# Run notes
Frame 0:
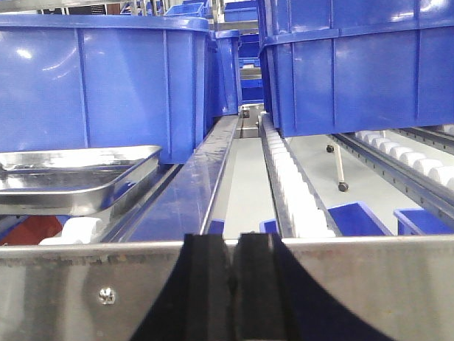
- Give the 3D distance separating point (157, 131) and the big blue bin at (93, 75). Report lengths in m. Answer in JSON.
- {"result_m": 0.098}
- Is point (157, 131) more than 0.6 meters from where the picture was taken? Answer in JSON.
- {"result": false}
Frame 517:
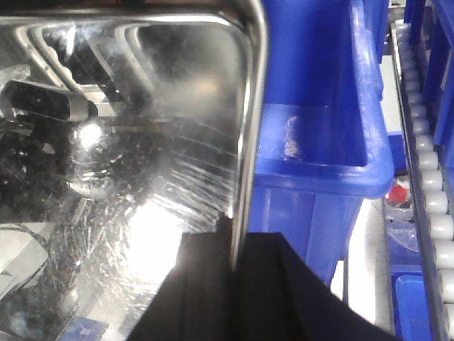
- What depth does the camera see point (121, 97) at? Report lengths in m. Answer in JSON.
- {"result_m": 0.197}
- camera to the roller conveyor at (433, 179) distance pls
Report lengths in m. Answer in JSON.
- {"result_m": 0.471}
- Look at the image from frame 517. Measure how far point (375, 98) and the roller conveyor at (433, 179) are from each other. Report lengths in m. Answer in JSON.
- {"result_m": 0.227}
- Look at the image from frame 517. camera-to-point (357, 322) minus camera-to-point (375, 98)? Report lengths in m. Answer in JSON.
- {"result_m": -0.232}
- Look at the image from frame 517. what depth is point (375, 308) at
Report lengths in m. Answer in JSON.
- {"result_m": 0.361}
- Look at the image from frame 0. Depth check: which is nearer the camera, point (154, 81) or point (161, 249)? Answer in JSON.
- {"result": "point (161, 249)"}
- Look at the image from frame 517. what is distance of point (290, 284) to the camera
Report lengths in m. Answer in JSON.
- {"result_m": 0.090}
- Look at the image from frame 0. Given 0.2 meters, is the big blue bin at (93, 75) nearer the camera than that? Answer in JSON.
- {"result": false}
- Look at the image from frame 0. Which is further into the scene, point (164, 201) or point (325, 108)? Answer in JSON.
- {"result": "point (325, 108)"}
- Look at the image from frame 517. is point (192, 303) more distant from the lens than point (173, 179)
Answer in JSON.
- {"result": false}
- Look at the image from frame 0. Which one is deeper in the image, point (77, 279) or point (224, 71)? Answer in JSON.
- {"result": "point (224, 71)"}
